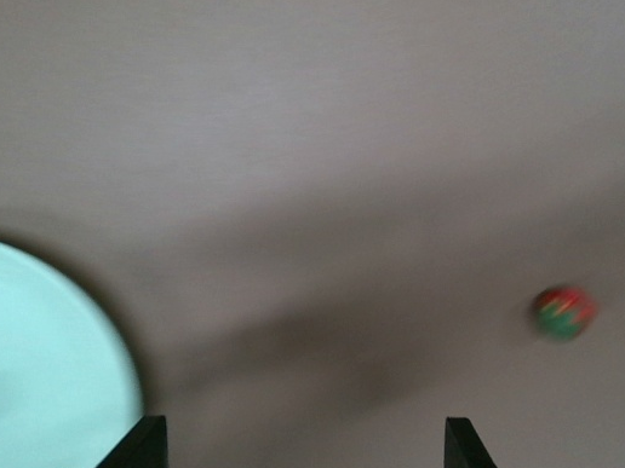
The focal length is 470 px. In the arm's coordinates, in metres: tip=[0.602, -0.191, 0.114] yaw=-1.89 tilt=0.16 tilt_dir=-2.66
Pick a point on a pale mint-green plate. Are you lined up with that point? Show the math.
Pale mint-green plate: at (44, 362)
Spot straight below the gripper: (296, 315)
Gap right in the picture ≈ -0.143 m
Gap up in the picture ≈ -0.018 m
Picture right, in the arm's axes = (cos(yaw), sin(yaw)) = (cos(-1.89), sin(-1.89)) = (-0.314, -0.949)
Picture up, in the arm's axes = (-sin(yaw), cos(yaw)) = (0.949, -0.314)
Move = gap right × picture right + gap up × picture up = -0.143 × (-0.314, -0.949) + (-0.018) × (0.949, -0.314) = (0.028, 0.141) m
New position = tip + move = (0.602, -0.191) + (0.028, 0.141) = (0.630, -0.050) m
Distance to move = √(0.028² + 0.141²) = 0.144 m
Lined up (within 0.02 m)? 0.144 ≥ 0.02, so no
